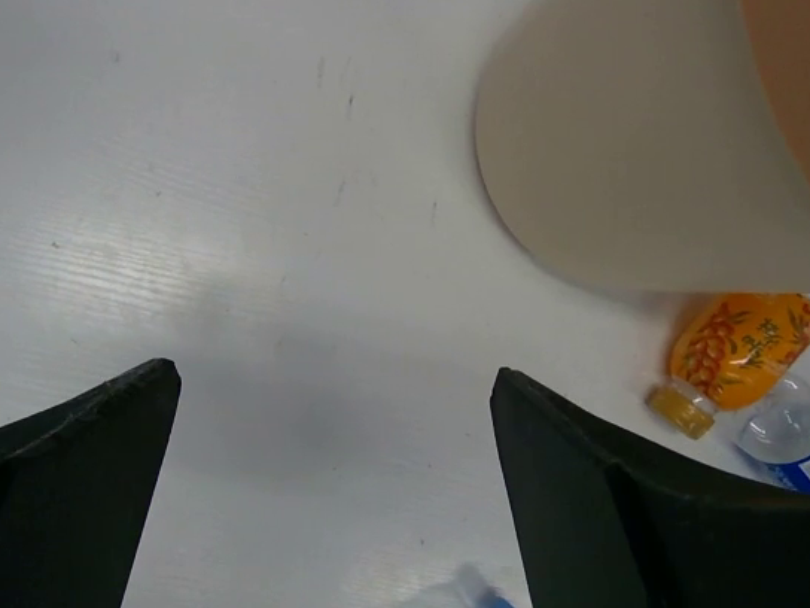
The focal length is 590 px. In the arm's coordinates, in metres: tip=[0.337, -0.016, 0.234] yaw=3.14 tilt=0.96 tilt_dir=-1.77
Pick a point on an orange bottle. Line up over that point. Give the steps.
Orange bottle: at (745, 340)
Spot straight below the gripper: (251, 353)
Offset right in the image: about 0.312 m
Offset up in the image: about 0.009 m
Image right, in the arm's axes = (cos(yaw), sin(yaw)) = (cos(3.14), sin(3.14)) = (-1.000, 0.002)
Image up, in the arm's axes = (-sin(yaw), cos(yaw)) = (-0.002, -1.000)
Move = offset right * image right + offset up * image up = 0.312 * (-1.000, 0.002) + 0.009 * (-0.002, -1.000) = (-0.312, -0.008) m
New position = tip + move = (0.337, -0.016) + (-0.312, -0.008) = (0.025, -0.024) m
Length of the move = sqrt((-0.312)^2 + (-0.008)^2) = 0.312 m
Lined up before the move (within 0.02 m)? 0.312 >= 0.02, so no
